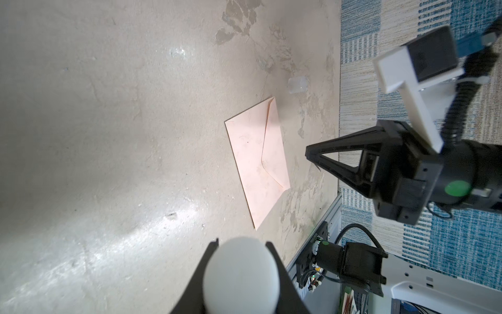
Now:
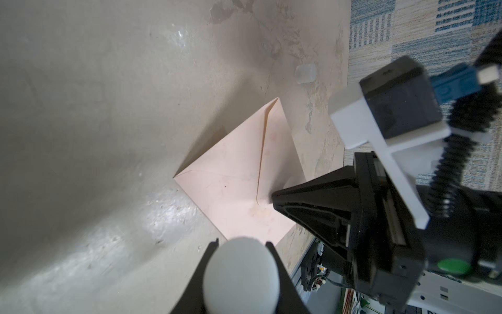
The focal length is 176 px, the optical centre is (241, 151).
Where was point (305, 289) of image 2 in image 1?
[300, 286]
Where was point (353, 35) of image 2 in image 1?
[344, 51]
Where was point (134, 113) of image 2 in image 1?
[157, 110]
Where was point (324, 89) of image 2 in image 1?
[316, 99]
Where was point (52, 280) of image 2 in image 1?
[97, 229]
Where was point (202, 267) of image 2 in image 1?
on the gripper
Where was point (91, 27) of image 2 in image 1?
[132, 49]
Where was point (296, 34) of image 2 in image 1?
[288, 51]
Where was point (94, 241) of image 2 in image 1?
[125, 204]
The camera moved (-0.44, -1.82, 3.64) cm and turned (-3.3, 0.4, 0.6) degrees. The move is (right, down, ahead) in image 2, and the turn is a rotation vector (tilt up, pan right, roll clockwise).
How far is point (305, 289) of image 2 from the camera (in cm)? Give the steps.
In image 1: (300, 286)
Lens distortion: small, but non-square pixels can throw off triangulation
Depth ≈ 38.2 cm
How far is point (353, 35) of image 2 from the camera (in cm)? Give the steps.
In image 1: (344, 51)
Lens distortion: small, but non-square pixels can throw off triangulation
Depth ≈ 56.9 cm
